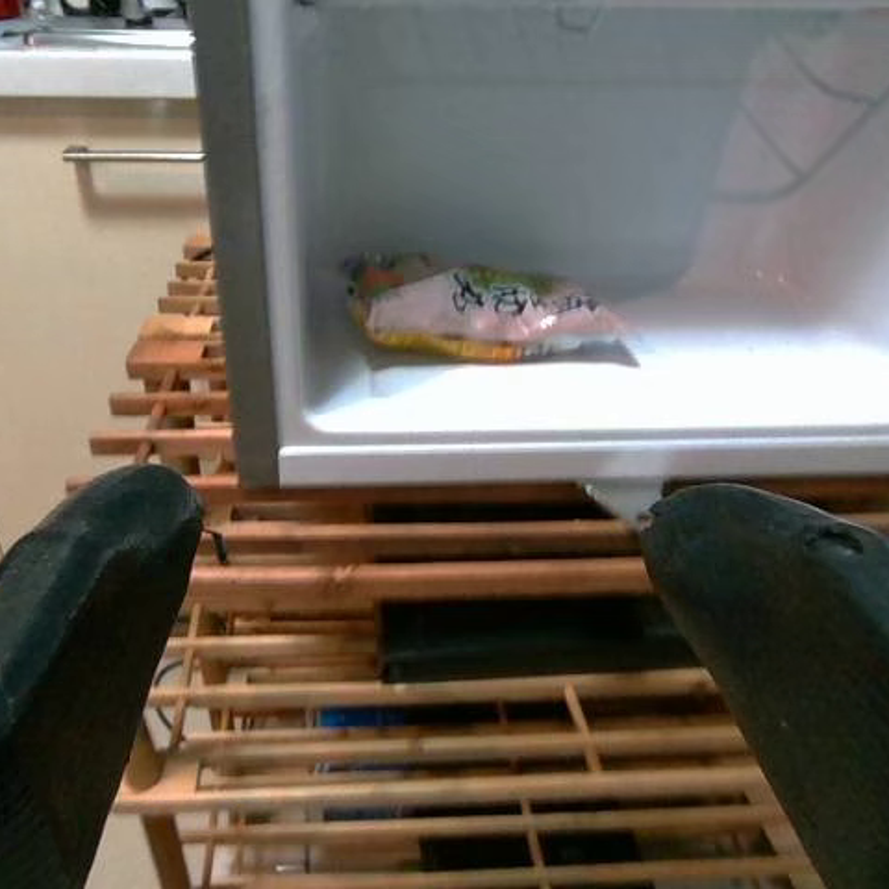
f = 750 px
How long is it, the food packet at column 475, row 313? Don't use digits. Six inches.
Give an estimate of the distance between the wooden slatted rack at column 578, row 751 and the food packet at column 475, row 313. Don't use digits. Eleven inches.
